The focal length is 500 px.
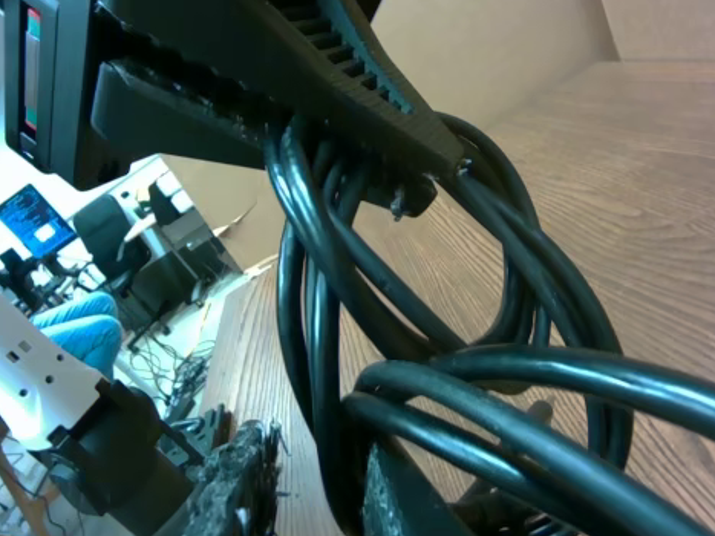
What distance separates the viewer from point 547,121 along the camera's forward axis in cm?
79.9

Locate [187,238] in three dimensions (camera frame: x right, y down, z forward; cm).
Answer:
(-120.3, -21.2, 344.8)

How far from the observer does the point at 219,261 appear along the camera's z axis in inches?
139.67

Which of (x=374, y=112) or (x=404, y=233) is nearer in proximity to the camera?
(x=374, y=112)

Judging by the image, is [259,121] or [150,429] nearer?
[259,121]

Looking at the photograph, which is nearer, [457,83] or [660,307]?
[660,307]

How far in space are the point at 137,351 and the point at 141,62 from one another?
3428mm

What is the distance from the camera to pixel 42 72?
0.349 feet

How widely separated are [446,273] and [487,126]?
44.9 cm

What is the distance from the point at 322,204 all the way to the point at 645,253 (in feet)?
1.42

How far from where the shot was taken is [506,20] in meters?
0.86

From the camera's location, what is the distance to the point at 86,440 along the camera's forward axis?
14.33 inches

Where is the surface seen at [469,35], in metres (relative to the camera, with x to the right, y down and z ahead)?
(0.189, -0.396, 0.858)

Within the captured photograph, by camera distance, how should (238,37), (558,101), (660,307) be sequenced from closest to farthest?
1. (238,37)
2. (660,307)
3. (558,101)

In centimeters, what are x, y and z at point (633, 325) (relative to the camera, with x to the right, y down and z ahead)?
(20.7, 4.3, 38.8)

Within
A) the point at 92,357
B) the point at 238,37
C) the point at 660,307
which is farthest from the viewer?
the point at 92,357

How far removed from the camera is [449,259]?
613mm

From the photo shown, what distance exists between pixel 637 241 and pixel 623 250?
15mm

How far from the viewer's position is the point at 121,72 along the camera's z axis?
0.10m

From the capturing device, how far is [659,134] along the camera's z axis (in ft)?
1.94

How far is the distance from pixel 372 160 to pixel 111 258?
3.76 m

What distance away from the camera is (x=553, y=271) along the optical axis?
0.361 ft

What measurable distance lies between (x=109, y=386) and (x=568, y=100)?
30.94 inches
